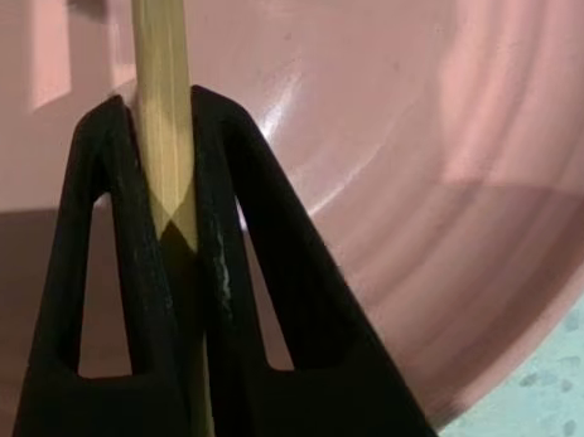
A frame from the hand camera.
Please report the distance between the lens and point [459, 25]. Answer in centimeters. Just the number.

15.2

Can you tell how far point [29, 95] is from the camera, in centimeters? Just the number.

13.1

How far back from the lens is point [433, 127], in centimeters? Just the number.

15.0

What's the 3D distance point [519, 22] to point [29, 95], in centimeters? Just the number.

8.5

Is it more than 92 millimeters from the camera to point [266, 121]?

yes

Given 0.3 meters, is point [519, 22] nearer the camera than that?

yes

